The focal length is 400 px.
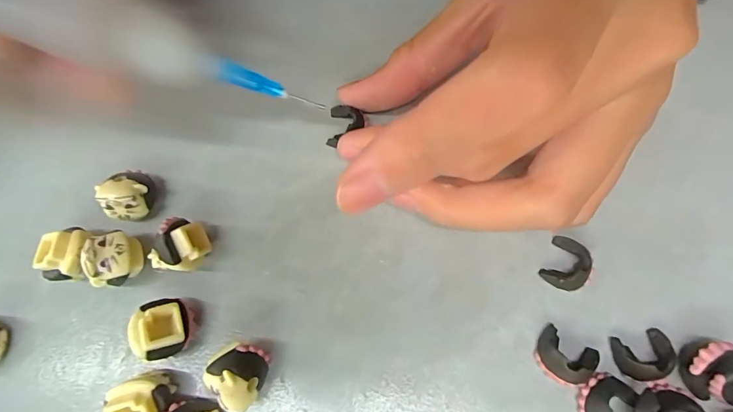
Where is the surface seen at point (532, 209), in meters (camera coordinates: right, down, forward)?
(0.041, 0.001, 0.100)

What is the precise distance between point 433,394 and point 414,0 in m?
0.143

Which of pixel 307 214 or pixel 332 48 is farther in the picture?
pixel 332 48

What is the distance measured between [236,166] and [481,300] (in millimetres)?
93

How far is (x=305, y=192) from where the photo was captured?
0.453 ft

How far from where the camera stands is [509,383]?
0.390 ft

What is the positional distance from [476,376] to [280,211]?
7.9 cm

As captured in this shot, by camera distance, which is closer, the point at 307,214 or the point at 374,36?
the point at 307,214

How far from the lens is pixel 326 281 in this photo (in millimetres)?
129

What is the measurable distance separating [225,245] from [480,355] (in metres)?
0.087

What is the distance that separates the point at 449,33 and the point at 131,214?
0.382 ft

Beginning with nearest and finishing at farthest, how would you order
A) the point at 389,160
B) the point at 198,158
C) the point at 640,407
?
1. the point at 389,160
2. the point at 640,407
3. the point at 198,158

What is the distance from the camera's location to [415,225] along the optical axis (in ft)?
0.435

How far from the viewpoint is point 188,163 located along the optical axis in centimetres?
14.2

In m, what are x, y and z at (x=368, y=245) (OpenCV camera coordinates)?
(0.000, 0.013, 0.132)

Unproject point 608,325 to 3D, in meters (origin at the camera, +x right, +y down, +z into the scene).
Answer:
(0.072, 0.036, 0.123)

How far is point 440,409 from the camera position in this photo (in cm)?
11.6

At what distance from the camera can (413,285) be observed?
5.03 inches

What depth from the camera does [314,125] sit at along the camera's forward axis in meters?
0.145

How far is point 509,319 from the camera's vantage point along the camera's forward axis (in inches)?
4.88

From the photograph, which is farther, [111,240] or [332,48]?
[332,48]

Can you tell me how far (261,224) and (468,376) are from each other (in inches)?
3.15

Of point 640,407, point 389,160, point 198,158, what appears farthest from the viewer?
point 198,158
